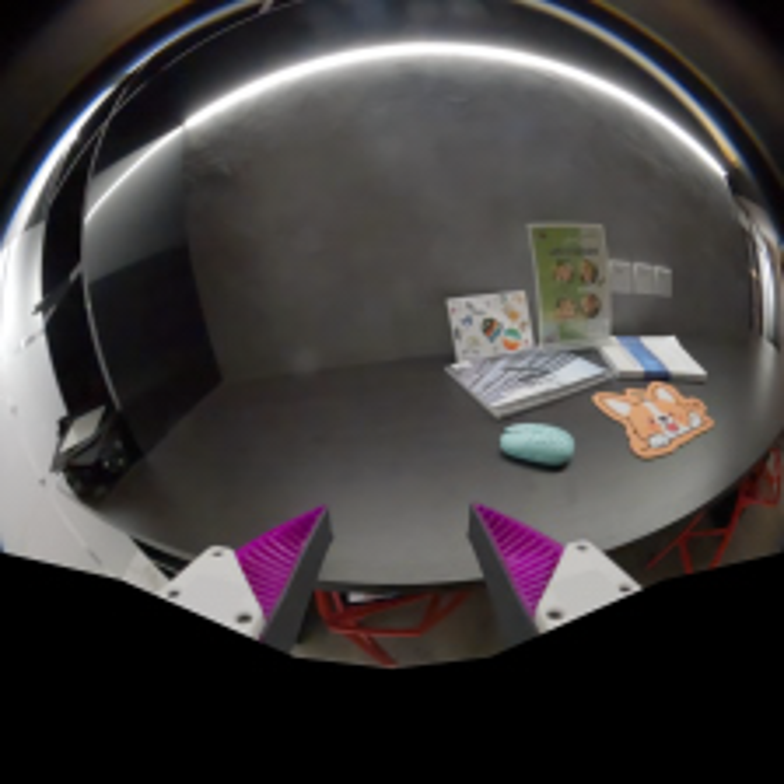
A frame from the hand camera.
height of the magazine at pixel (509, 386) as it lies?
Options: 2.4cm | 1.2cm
2.4cm

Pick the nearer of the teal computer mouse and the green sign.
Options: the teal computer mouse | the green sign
the teal computer mouse

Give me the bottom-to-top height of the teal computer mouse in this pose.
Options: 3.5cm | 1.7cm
3.5cm

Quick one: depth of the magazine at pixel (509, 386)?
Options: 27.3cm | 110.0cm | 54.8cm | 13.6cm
54.8cm

